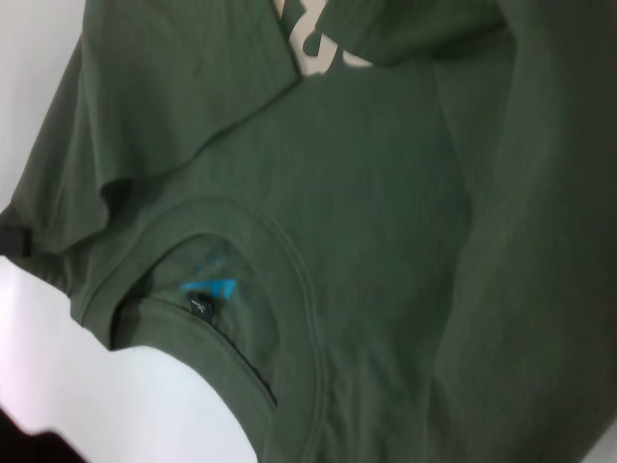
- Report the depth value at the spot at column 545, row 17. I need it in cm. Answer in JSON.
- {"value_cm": 19.5}
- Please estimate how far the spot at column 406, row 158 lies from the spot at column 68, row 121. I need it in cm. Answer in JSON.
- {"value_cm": 25.6}
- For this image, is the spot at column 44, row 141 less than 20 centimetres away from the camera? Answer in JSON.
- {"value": false}
